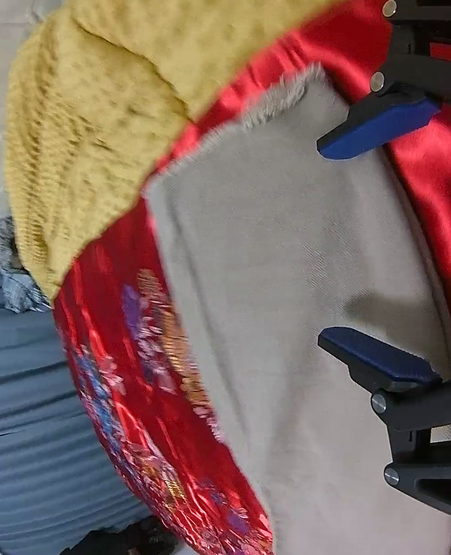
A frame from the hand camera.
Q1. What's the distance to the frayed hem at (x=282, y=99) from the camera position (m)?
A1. From where the picture was taken, the frayed hem at (x=282, y=99) is about 0.110 metres away.

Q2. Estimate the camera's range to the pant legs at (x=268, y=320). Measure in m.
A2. Relative to the camera, the pant legs at (x=268, y=320) sits at a depth of 0.142 metres.

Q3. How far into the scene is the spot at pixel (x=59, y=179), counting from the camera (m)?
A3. In this image, the depth of the spot at pixel (x=59, y=179) is roughly 0.454 metres.

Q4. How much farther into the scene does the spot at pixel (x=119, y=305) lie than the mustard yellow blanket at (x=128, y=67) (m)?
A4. Seen from the camera, the spot at pixel (x=119, y=305) lies further off than the mustard yellow blanket at (x=128, y=67) by about 0.183 metres.

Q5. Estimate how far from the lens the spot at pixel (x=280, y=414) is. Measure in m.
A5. The spot at pixel (x=280, y=414) lies at roughly 0.150 metres from the camera.

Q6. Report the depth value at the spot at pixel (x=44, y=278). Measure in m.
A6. The estimated depth of the spot at pixel (x=44, y=278) from the camera is 1.206 metres.

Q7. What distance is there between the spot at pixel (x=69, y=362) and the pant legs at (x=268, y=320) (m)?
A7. A straight line from the spot at pixel (x=69, y=362) to the pant legs at (x=268, y=320) would be 1.527 metres long.

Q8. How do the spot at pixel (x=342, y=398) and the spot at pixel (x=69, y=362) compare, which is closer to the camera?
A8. Checking the spot at pixel (x=342, y=398) against the spot at pixel (x=69, y=362), the one with less depth is the spot at pixel (x=342, y=398).

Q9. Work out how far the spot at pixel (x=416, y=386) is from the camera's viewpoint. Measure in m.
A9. The spot at pixel (x=416, y=386) has a depth from the camera of 0.055 metres.

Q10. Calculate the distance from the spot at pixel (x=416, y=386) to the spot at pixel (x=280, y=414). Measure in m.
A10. The segment joining the spot at pixel (x=416, y=386) and the spot at pixel (x=280, y=414) has a length of 0.110 metres.

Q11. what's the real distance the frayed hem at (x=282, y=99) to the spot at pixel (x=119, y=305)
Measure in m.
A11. The frayed hem at (x=282, y=99) and the spot at pixel (x=119, y=305) sit about 0.319 metres from each other.

